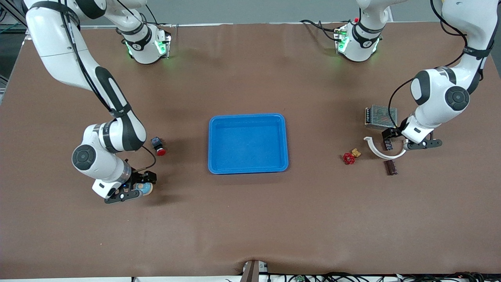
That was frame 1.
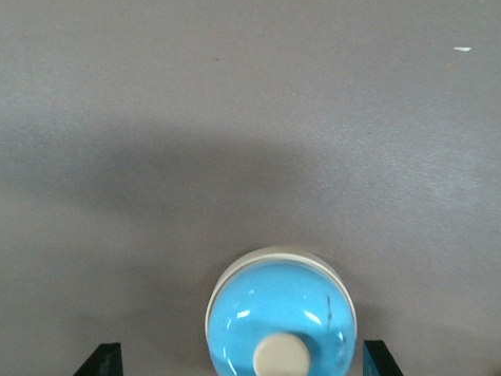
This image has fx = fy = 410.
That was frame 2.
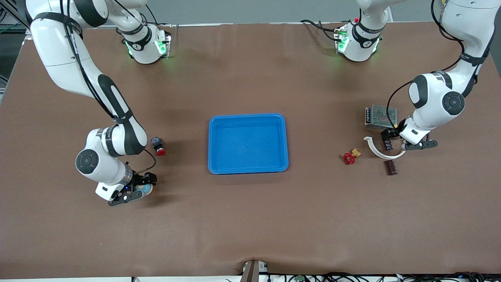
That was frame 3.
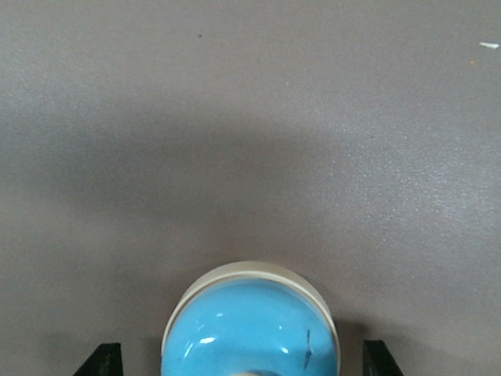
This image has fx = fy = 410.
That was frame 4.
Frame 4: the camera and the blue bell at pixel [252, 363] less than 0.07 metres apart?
no
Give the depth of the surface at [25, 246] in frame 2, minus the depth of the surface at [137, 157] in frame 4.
0.036 metres
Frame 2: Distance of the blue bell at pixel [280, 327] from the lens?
0.145 metres
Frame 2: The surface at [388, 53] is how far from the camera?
0.171 metres
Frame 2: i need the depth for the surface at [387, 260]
0.174 metres
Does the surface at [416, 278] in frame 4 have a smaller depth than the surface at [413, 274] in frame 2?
yes
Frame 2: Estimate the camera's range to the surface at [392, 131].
0.172 metres
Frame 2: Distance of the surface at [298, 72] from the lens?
0.175 metres
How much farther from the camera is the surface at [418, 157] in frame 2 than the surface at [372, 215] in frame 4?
0.024 metres
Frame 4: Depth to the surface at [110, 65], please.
0.155 metres
